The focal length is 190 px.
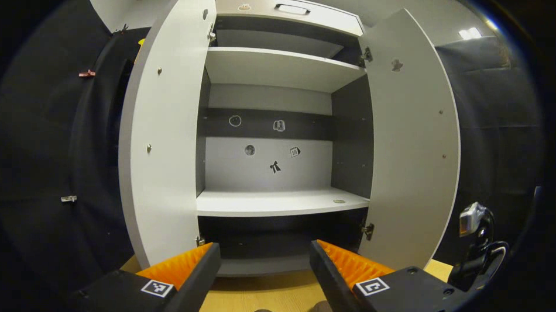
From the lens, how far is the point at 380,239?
0.40 meters

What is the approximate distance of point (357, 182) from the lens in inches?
21.80

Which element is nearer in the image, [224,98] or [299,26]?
[299,26]

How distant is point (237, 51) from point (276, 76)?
197 millimetres

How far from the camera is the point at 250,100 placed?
0.66m

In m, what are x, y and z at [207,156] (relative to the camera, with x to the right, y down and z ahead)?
(-0.253, 0.001, 0.639)

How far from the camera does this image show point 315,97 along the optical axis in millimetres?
707

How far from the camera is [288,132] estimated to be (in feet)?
2.26

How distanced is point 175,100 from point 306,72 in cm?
46.1

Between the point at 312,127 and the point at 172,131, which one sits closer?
the point at 172,131

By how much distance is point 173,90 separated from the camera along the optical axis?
215mm

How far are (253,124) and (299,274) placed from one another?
0.63m

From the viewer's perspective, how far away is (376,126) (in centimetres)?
47.2

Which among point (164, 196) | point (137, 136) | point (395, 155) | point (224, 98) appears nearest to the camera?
point (137, 136)

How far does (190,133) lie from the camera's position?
331 mm

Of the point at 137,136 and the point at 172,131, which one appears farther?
the point at 172,131

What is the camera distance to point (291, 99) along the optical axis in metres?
0.69

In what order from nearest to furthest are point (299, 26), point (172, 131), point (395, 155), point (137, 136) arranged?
1. point (137, 136)
2. point (172, 131)
3. point (395, 155)
4. point (299, 26)

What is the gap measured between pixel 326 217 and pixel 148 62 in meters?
0.76

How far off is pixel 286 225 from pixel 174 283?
64.7cm

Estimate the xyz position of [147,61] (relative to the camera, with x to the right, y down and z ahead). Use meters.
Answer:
(-0.124, -0.106, 0.125)

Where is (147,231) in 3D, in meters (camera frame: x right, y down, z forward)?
(-0.129, 0.087, 0.139)

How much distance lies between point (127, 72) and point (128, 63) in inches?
2.56
